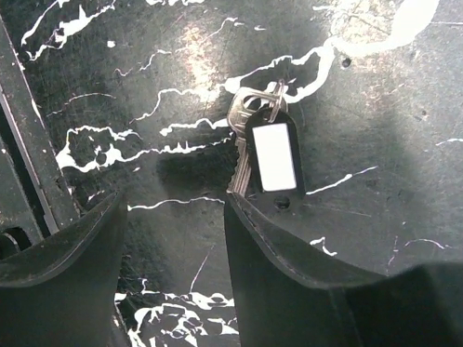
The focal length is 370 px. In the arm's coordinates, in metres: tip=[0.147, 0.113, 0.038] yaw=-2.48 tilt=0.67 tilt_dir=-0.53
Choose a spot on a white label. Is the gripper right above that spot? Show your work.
White label: pixel (271, 139)
Going straight down, the gripper lands at: (191, 179)
Gap right in the picture ≈ 0.036 m
Gap up in the picture ≈ 0.024 m
Picture right, in the arm's axes = (cos(yaw), sin(yaw)) = (cos(-2.48), sin(-2.48)) = (-0.789, -0.614)
Picture up, in the arm's axes = (-sin(yaw), cos(yaw)) = (0.614, -0.789)
Move = gap right × picture right + gap up × picture up = 0.036 × (-0.789, -0.614) + 0.024 × (0.614, -0.789) = (-0.014, -0.041) m
Target = tip + move = (0.147, 0.113) + (-0.014, -0.041) = (0.133, 0.072) m
Length of the move = √((-0.014)² + (-0.041)²) = 0.043 m
Lined up (within 0.02 m)? 0.043 ≥ 0.02, so no
